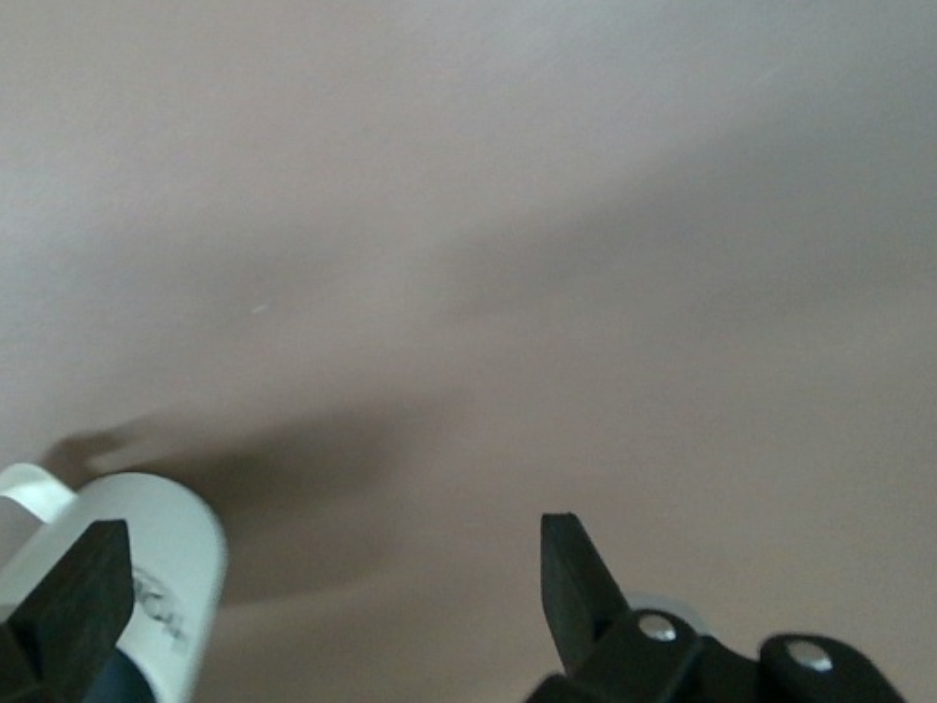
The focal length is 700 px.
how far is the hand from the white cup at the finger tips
About 13.9 centimetres
